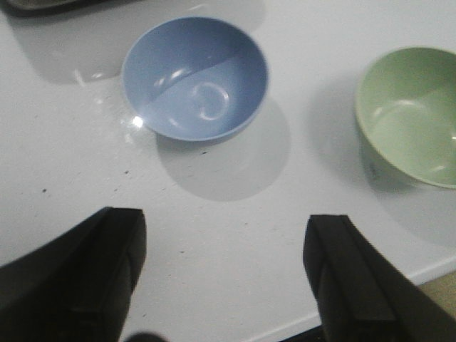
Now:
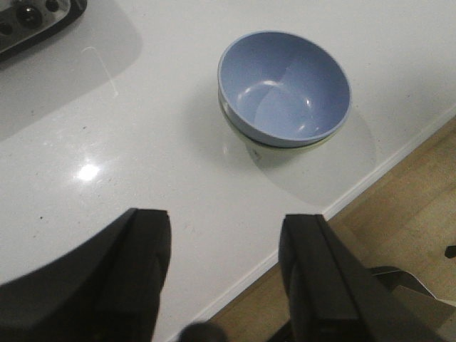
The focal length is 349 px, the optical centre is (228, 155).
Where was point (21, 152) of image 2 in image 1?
[122, 97]
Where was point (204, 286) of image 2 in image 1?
[283, 301]
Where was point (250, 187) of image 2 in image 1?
[358, 207]
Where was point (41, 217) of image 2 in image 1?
[129, 172]
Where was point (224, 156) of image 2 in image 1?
[335, 163]
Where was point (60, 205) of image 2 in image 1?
[150, 165]
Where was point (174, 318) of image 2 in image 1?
[244, 326]
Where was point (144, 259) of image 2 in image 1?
on the gripper
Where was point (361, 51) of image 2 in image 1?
out of view
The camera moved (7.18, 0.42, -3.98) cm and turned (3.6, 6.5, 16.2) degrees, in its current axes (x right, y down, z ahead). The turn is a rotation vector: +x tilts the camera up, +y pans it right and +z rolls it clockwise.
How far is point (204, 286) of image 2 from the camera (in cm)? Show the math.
Same point in image 1: (283, 301)
Lens distortion: small
Corrected for the turn = (283, 301) rotated by (-3.6, -6.5, -16.2) degrees = (286, 308)
Disparity in x = 286 - 204 = 82 px
Pixels from centre = 286 - 228 = 58 px
Depth = (focal length × move right - pixels from centre × move ahead) / disparity = (349 × 7.18 - 58 × (-3.98)) / 82 = (2505.82 - (-230.84)) / 82 = 2736.66 / 82 = 33.4 cm
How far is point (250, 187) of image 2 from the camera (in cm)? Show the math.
Same point in image 1: (358, 207)
Lens distortion: small
Corrected for the turn = (358, 207) rotated by (-3.6, -6.5, -16.2) degrees = (328, 195)
Disparity in x = 328 - 250 = 78 px
Pixels from centre = 328 - 228 = 100 px
Depth = (focal length × move right - pixels from centre × move ahead) / disparity = (349 × 7.18 - 100 × (-3.98)) / 78 = (2505.82 - (-398)) / 78 = 2903.82 / 78 = 37.2 cm
